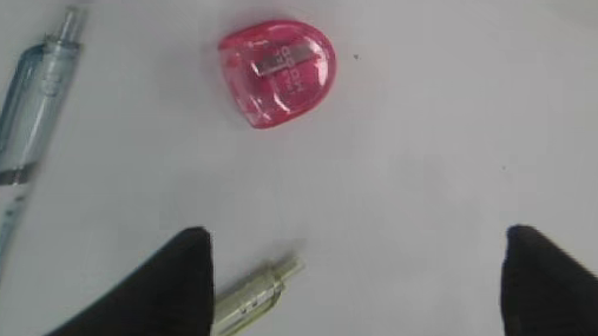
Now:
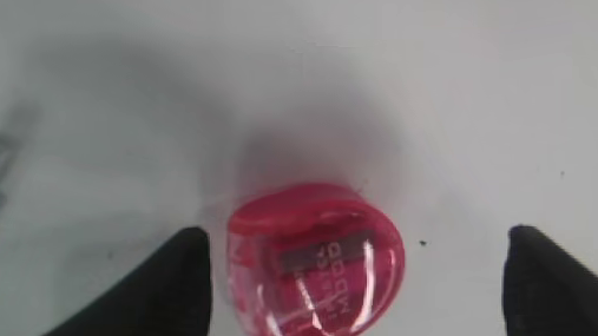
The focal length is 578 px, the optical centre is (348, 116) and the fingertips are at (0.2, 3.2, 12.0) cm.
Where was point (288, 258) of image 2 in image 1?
[259, 61]
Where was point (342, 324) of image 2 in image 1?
[298, 103]
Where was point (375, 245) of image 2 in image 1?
[314, 50]
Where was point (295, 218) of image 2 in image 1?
[260, 36]
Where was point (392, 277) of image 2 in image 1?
[327, 70]
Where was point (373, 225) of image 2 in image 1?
[311, 38]
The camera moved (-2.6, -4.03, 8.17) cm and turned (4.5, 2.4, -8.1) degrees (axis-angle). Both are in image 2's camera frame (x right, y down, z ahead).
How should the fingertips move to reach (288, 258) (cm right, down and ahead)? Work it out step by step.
Same point in image 1: (259, 61)
Lens distortion: small
With the camera's turn undone = (259, 61) rotated by (-4.5, -2.4, 8.1) degrees = (240, 92)
Parallax in y = 92 - 258 = -166 px
Pixels from centre = 92 - 116 = -24 px
Depth = (focal length · move down - pixels from centre · move ahead) / parallax = (578 · (-4.03) - (-24) · 8.17) / (-166) = (-2329.34 - (-196.08)) / (-166) = -2133.26 / (-166) = 12.9 cm
Right of the camera = (x - centre x) · depth / focal length = (288 - 348) · 12.9 / 578 = -1.3 cm
Down from the camera = (y - centre y) · depth / focal length = (258 - 116) · 12.9 / 578 = 3.2 cm
From the fingertips = (right, down, depth) - fingertips = (-1.3, 3.2, 12.9) - (0.2, 3.2, 12.0) = (-1.5, 0.0, 0.9) cm
Is that point where the fingertips would close? maybe
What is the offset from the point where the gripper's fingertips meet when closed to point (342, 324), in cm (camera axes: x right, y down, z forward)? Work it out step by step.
Same point in image 1: (298, 103)
Lens distortion: small
With the camera's turn undone = (298, 103) rotated by (-4.5, -2.4, 8.1) degrees = (273, 140)
Parallax in y = 140 - 324 = -184 px
Pixels from centre = 140 - 116 = 24 px
Depth = (focal length · move down - pixels from centre · move ahead) / parallax = (578 · (-4.03) - 24 · 8.17) / (-184) = (-2329.34 - 196.08) / (-184) = -2525.42 / (-184) = 13.7 cm
Right of the camera = (x - centre x) · depth / focal length = (342 - 348) · 13.7 / 578 = -0.1 cm
Down from the camera = (y - centre y) · depth / focal length = (324 - 116) · 13.7 / 578 = 4.9 cm
From the fingertips = (right, down, depth) - fingertips = (-0.1, 4.9, 13.7) - (0.2, 3.2, 12.0) = (-0.3, 1.7, 1.7) cm
Is that point where the fingertips would close? no
